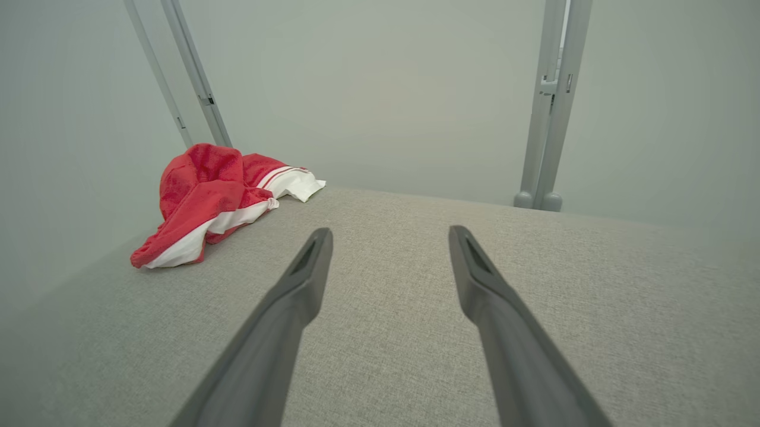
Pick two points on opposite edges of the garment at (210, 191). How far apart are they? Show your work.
Real size ≈ 13.4 cm
Edge pixels: (187, 150), (233, 231)
Size in the image = sqrt((233 - 187)^2 + (231 - 150)^2) = 93 px
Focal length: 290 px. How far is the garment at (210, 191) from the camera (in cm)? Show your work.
Distance = focal length * real size / size in the image = 290 * 13.4 / 93 = 41.8 cm
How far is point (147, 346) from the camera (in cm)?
27.1
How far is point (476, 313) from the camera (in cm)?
8.4
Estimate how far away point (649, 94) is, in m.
0.492
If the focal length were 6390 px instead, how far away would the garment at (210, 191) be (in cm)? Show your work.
Distance = focal length * real size / size in the image = 6390 * 13.4 / 93 = 920.7 cm
